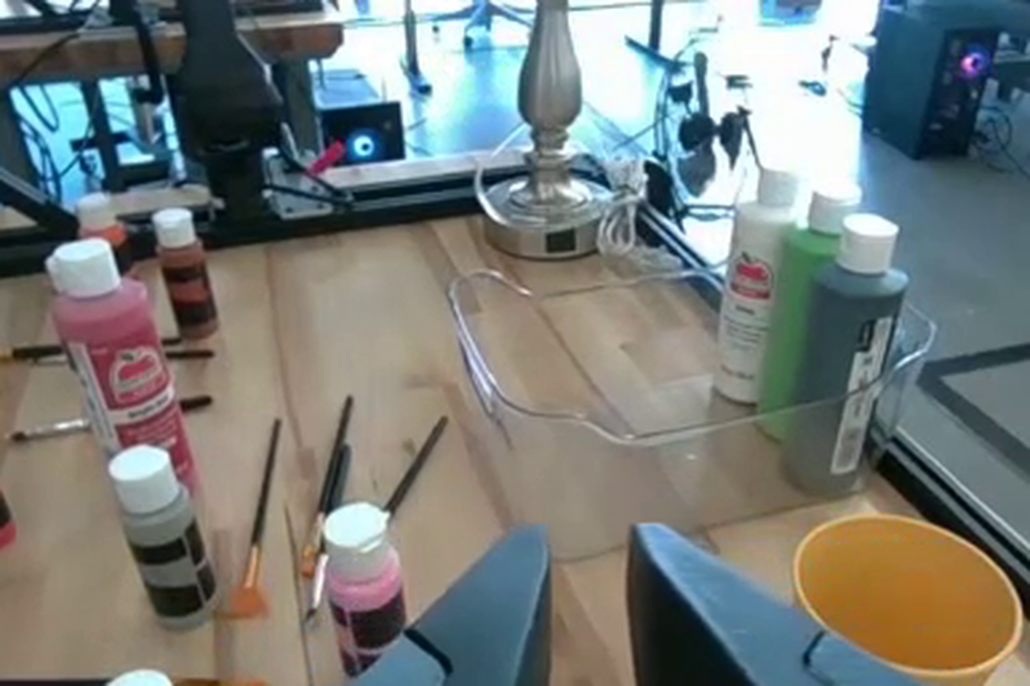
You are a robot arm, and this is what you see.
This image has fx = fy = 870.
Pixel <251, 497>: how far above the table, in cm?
Approx. 0.0 cm.

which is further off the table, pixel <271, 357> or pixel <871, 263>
Pixel <871, 263>.

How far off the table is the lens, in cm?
Approx. 34.8 cm.

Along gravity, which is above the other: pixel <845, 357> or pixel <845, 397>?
Pixel <845, 357>.

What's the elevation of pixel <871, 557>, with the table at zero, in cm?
Approx. 9.0 cm.

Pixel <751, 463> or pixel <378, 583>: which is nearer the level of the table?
Pixel <751, 463>.

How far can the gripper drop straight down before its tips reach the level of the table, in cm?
Approx. 26.9 cm.

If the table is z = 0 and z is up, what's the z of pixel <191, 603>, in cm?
Approx. 1.6 cm.

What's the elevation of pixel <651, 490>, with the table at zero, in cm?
Approx. 3.1 cm.

